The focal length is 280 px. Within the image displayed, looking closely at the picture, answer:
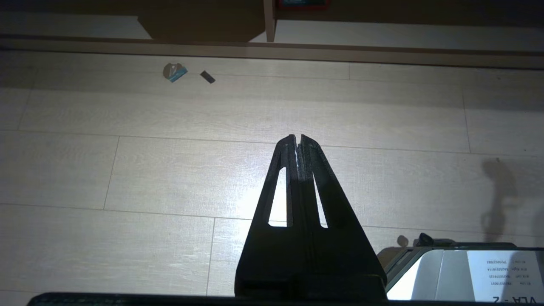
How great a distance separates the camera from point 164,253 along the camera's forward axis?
0.658m

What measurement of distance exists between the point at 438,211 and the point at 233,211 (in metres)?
0.500

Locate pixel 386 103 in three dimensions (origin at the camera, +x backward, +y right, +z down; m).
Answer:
(-0.748, 0.307, -0.142)

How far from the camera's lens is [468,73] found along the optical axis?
0.762 metres

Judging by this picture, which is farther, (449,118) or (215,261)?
(449,118)

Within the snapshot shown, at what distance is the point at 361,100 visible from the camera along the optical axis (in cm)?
75.1

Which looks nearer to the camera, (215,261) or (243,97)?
(215,261)

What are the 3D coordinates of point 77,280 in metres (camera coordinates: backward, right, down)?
(-0.649, -0.465, 0.297)

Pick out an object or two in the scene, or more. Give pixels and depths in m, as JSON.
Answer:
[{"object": "shoe shelf", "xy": [383, 40], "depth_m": 0.711}]

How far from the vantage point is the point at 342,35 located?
719 millimetres

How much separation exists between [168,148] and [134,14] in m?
0.383

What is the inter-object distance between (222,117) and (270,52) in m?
0.224

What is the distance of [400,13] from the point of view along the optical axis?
72.8cm

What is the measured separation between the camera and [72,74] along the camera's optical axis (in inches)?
31.39

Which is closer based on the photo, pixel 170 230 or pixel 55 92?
pixel 170 230

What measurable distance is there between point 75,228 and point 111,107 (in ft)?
1.078

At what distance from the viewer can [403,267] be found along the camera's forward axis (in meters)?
0.415

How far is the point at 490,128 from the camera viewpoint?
72.1cm
